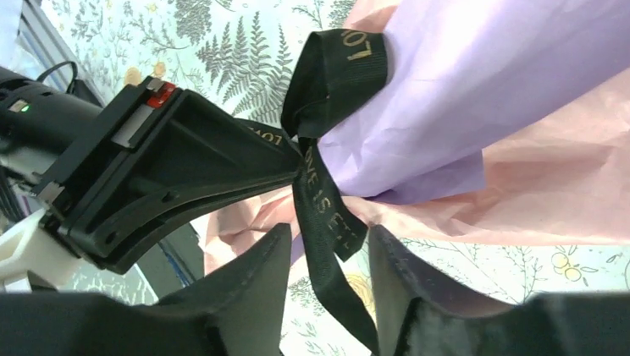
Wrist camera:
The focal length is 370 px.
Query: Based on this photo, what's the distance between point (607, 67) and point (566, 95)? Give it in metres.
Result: 0.015 metres.
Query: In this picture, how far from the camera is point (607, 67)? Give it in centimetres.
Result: 11.5 centimetres.
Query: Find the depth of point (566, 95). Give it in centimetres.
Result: 12.8 centimetres.
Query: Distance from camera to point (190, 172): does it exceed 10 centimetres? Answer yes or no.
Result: Yes.
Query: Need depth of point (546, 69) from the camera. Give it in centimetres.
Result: 12.0 centimetres.
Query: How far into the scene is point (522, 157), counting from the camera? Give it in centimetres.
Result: 19.1 centimetres.
